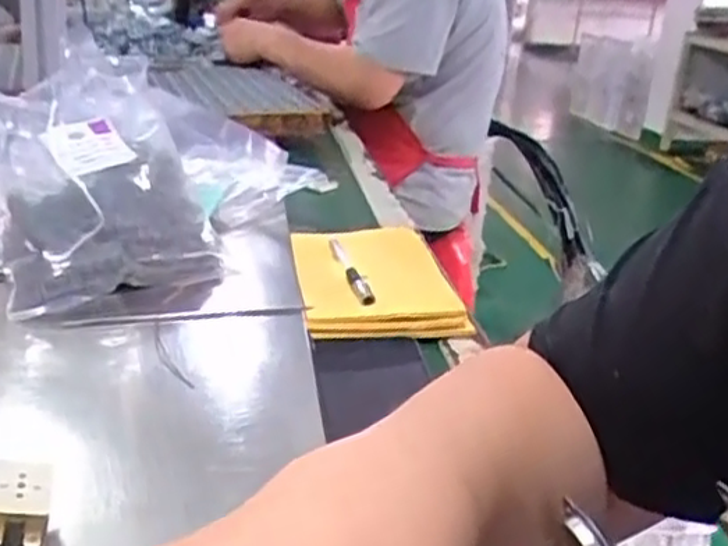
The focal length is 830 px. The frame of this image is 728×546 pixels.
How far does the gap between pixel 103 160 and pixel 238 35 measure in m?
0.865

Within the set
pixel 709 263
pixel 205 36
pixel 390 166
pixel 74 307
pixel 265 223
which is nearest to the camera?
pixel 709 263

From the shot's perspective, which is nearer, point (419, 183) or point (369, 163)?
point (369, 163)

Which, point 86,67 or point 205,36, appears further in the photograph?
point 205,36

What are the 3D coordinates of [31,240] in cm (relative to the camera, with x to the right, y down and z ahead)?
(-24.8, -2.4, 61.2)

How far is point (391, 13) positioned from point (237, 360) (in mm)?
985

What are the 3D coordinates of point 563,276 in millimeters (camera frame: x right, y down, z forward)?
(607, 11, 2528)

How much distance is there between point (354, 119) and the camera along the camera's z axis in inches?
58.97

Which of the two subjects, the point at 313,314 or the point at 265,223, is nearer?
the point at 313,314

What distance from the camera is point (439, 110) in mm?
1555

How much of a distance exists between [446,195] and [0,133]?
1.110 meters

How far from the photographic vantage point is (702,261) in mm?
312

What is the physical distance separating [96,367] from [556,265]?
7.156 ft

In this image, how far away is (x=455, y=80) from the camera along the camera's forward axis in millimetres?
1558

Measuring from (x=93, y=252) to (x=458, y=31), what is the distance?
1.093 metres

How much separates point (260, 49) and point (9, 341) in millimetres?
1147

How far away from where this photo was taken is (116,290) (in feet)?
2.036

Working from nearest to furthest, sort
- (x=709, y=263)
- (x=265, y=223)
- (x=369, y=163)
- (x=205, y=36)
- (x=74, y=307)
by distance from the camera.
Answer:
1. (x=709, y=263)
2. (x=74, y=307)
3. (x=265, y=223)
4. (x=369, y=163)
5. (x=205, y=36)

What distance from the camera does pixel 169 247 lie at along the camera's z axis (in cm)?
63.8

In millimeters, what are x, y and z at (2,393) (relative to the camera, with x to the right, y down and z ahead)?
(-279, 93, 633)

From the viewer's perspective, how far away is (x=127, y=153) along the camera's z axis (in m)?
0.662

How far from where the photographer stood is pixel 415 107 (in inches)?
61.14

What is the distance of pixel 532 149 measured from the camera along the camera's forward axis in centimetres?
232.3
